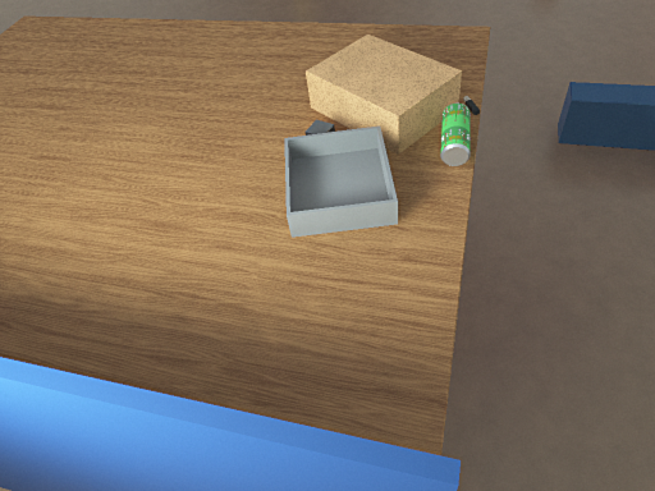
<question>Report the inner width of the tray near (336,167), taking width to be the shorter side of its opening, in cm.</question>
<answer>17.2 centimeters</answer>
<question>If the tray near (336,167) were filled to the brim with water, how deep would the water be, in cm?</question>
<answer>4.8 centimeters</answer>
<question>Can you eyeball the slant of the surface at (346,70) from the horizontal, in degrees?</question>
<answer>0 deg</answer>
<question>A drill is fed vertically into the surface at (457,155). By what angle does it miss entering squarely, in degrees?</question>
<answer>90 deg</answer>
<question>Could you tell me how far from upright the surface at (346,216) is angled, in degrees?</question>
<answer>0 deg</answer>
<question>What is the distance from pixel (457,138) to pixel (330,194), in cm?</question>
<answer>25.3 centimeters</answer>
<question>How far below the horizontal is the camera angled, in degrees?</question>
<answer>49 deg</answer>
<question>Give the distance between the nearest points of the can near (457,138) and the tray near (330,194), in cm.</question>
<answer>10.2 centimeters</answer>
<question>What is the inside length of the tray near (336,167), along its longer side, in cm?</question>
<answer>19.5 centimeters</answer>
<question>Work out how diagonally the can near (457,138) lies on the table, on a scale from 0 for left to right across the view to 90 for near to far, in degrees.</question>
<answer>80 deg</answer>
